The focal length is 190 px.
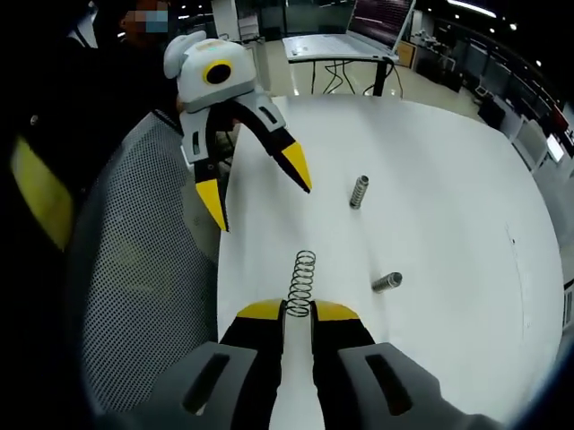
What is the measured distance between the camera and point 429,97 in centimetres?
208.1

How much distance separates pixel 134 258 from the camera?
15.0 cm

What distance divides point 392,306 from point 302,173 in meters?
0.19

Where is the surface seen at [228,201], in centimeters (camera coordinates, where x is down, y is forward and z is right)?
(-2.7, 28.2, -10.3)

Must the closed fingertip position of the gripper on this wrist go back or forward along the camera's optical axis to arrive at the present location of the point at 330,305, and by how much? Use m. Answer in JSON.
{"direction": "back", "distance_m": 0.022}

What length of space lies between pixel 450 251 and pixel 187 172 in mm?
412

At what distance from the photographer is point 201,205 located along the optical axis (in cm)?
25.7

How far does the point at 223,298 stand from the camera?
0.693ft

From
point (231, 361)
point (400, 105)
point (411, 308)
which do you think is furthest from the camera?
point (400, 105)

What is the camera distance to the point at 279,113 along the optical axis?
0.583 feet

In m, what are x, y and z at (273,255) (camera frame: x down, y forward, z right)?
(0.047, 0.236, -0.027)

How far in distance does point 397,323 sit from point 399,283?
7.5cm

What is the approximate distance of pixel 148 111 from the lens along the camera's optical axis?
0.548ft

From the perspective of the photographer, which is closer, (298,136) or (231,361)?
(231,361)

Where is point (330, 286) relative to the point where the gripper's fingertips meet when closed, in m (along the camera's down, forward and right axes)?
(0.019, 0.088, 0.039)

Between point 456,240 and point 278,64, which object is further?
point 278,64

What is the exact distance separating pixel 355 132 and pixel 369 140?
0.04m

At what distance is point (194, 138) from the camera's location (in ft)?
0.51

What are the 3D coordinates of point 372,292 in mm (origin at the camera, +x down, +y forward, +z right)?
(90, 205, 95)

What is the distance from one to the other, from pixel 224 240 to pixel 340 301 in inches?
6.74

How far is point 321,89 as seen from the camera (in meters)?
2.14

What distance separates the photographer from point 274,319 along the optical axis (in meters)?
0.08

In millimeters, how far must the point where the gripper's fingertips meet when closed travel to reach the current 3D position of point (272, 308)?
35

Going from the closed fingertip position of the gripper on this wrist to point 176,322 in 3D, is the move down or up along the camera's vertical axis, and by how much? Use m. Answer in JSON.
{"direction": "down", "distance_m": 0.062}

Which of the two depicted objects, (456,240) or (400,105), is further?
(400,105)

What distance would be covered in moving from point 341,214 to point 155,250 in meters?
0.25

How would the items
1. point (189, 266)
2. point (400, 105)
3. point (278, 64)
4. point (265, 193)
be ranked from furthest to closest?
point (278, 64)
point (400, 105)
point (265, 193)
point (189, 266)
